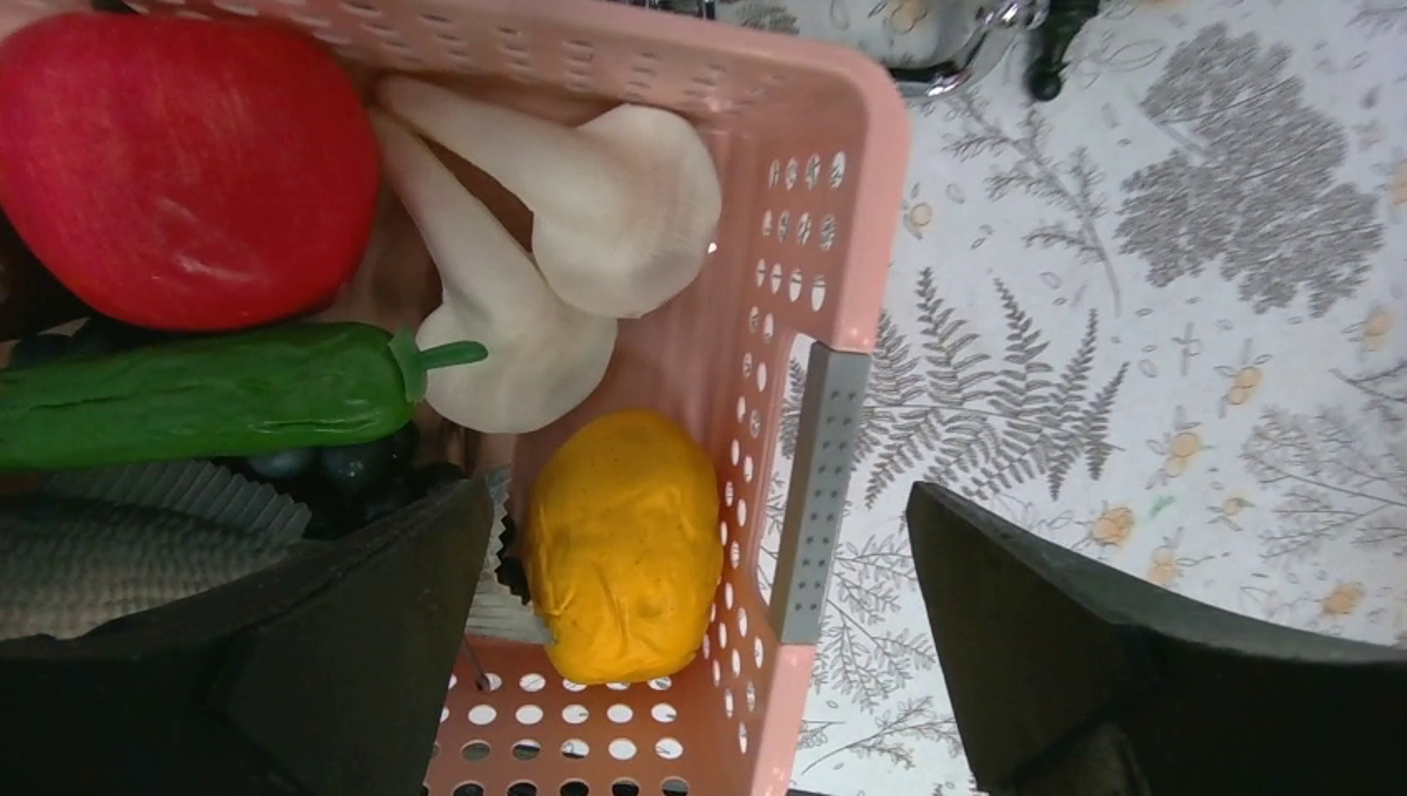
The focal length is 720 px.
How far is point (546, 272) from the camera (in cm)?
20.3
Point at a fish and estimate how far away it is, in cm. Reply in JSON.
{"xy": [133, 534], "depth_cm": 19.5}
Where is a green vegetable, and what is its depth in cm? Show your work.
Location: (301, 385)
Opposite edges: (234, 336), (248, 455)
Apparent size = sqrt((248 - 234)^2 + (455 - 336)^2) = 120 px
True size: about 2.9 cm
Depth = focal length * true size / apparent size = 720 * 2.9 / 120 = 17.4 cm
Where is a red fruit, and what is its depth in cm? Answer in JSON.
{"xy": [193, 165], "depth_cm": 14.9}
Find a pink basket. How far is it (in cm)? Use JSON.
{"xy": [793, 106], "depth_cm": 17.8}
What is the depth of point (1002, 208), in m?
0.25
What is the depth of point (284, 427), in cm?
17.5
